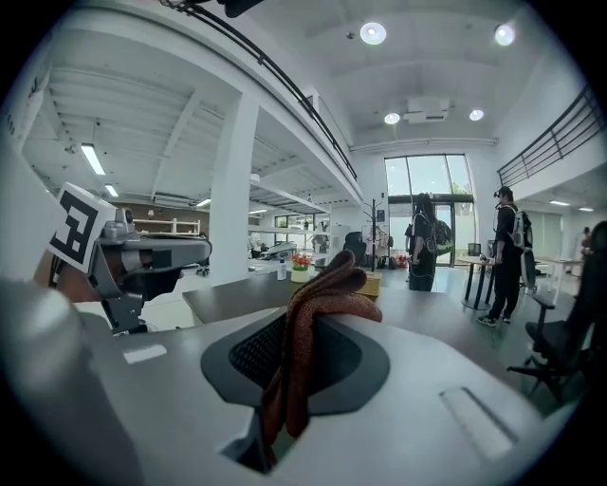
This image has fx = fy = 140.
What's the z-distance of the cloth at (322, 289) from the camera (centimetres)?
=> 9.5 cm
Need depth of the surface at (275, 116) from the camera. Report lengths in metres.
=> 1.278 m
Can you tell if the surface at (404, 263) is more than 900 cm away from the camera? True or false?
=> false
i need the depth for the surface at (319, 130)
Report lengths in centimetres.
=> 202.1 cm
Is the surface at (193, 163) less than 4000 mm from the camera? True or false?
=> true
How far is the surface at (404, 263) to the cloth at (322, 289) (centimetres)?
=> 560.7 cm
